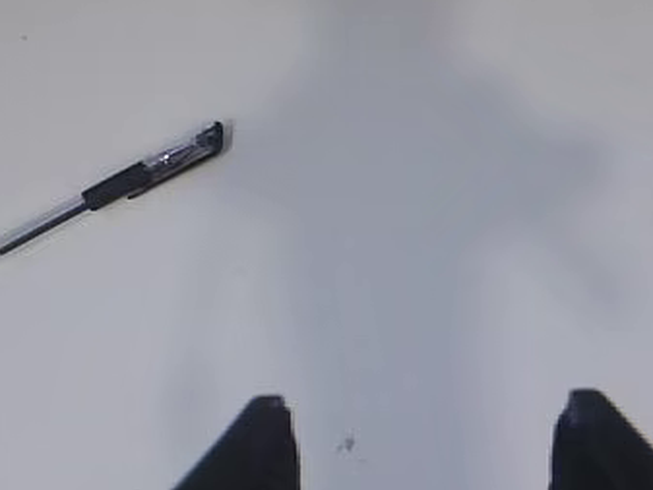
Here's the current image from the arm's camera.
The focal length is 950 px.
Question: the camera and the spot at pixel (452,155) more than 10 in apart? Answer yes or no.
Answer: yes

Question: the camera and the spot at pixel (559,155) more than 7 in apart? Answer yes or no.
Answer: yes

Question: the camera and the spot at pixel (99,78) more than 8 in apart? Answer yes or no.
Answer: yes

